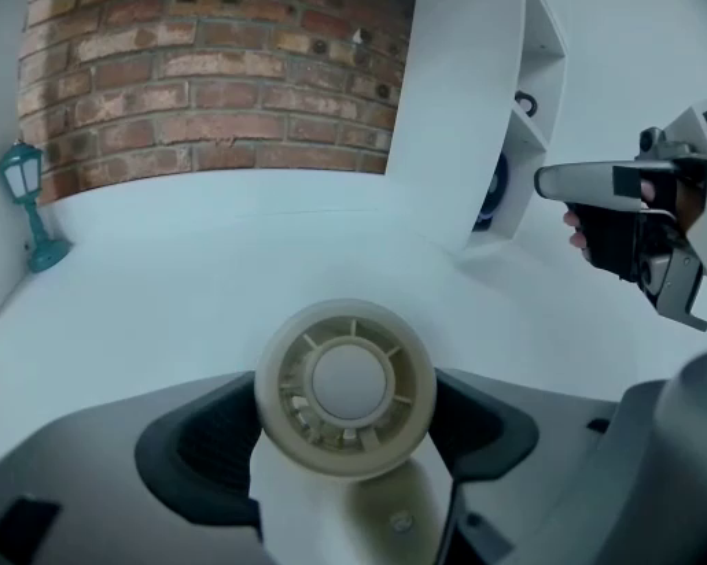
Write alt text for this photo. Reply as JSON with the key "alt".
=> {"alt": "Wrist camera view of a gripper around a round cream object, with a white surface, a brick-patterned area and a teal lantern behind"}
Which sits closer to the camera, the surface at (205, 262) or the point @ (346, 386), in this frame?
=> the point @ (346, 386)
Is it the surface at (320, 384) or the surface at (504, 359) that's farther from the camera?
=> the surface at (504, 359)
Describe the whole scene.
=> A gripper's dark-tipped jaws are on either side of a round cream object with a ribbed ring and a pale centre. Behind it is a white surface with a brick-patterned area, a small teal lantern on the left and white shelving on the right. A hand holding another device reaches in from the right.
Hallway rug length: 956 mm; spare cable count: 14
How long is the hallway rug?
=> The hallway rug is 956 mm long.
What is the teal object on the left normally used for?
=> Giving light
